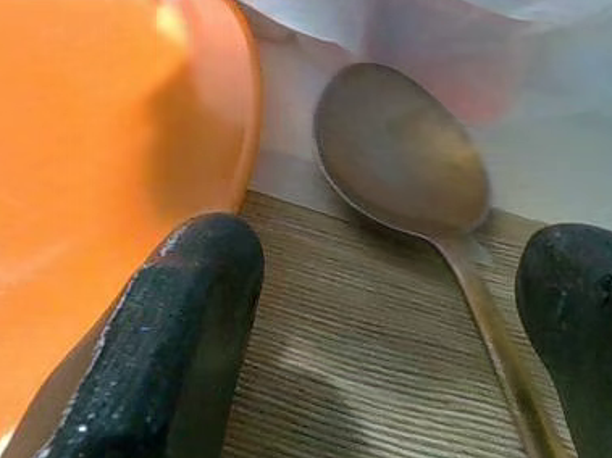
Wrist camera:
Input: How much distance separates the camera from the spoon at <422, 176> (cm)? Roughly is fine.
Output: 15 centimetres.
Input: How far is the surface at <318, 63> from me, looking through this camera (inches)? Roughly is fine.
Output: 7 inches.
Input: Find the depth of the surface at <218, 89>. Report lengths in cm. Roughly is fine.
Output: 16 centimetres.
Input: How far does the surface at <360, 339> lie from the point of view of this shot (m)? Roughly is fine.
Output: 0.12 metres.
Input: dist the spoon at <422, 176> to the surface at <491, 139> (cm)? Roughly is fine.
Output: 3 centimetres.
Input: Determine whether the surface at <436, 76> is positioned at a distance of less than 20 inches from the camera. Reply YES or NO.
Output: YES.
